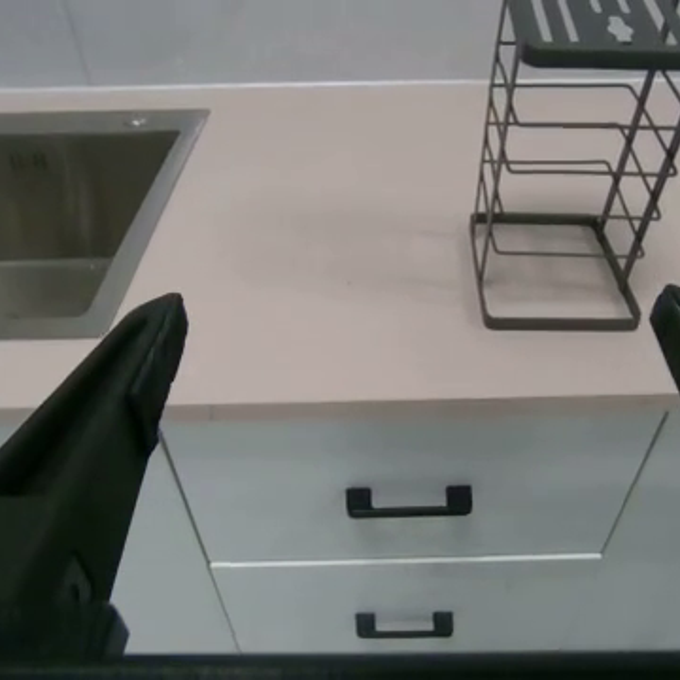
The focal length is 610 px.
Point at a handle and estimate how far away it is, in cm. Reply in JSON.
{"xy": [459, 493], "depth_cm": 47.4}
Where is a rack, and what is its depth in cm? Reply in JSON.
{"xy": [648, 38], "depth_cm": 33.1}
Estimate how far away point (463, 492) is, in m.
0.47
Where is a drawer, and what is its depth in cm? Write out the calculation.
Location: (539, 473)
Edge pixels: (187, 495), (631, 481)
Size in pixels = sqrt((631 - 187)**2 + (495 - 481)**2) = 444 px
Physical size ~ 34.4 cm
Depth = focal length * physical size / size in pixels = 610 * 34.4 / 444 = 47.3 cm
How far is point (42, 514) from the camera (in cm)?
7.5
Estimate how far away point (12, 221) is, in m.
0.76
